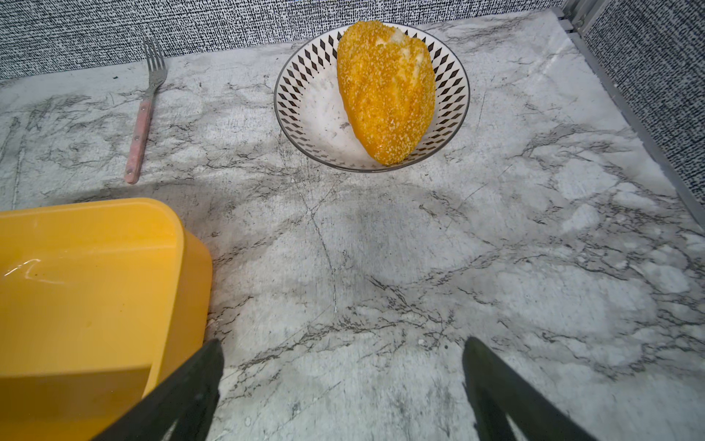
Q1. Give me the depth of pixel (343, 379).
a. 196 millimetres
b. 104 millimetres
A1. a.

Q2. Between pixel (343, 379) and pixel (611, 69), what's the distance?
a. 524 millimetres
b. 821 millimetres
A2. a.

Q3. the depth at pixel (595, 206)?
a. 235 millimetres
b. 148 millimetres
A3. a.

